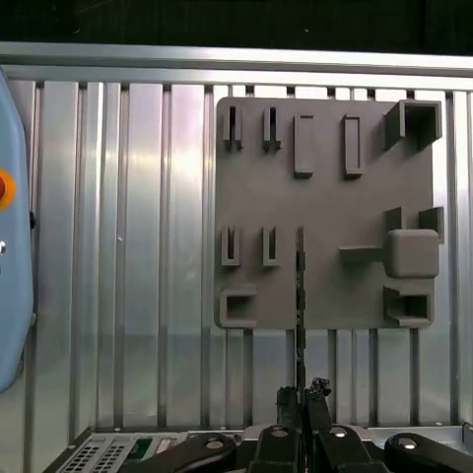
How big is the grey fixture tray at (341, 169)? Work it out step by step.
Physical size ≈ 21.6 cm
Opposite edges: (328, 328), (331, 100)
Size in pixels = √((331 - 328)² + (328 - 100)²) = 228 px
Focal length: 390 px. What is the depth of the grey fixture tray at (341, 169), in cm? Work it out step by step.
Distance from the camera = focal length × physical size / size in pixels = 390 × 21.6 / 228 = 36.9 cm
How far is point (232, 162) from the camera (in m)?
0.36
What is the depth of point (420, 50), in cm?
123.8
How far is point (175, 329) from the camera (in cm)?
36.2
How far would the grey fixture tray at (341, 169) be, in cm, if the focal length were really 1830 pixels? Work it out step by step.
Distance from the camera = focal length × physical size / size in pixels = 1830 × 21.6 / 228 = 173.4 cm
